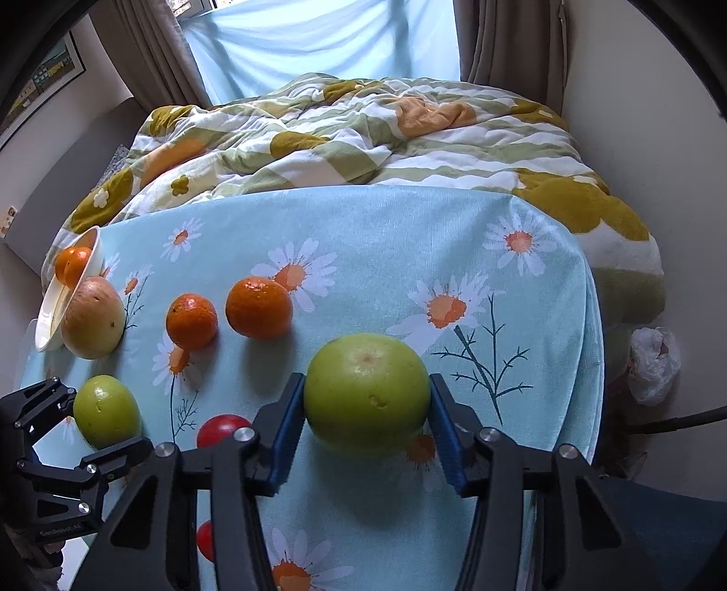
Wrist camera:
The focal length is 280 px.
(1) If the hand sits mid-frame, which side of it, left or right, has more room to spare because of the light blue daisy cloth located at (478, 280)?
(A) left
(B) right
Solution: (A) left
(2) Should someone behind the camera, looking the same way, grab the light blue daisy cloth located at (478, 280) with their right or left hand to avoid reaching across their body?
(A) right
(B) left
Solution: (A) right
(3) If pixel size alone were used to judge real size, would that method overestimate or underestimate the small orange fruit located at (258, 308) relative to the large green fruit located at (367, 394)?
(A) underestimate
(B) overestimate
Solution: (A) underestimate
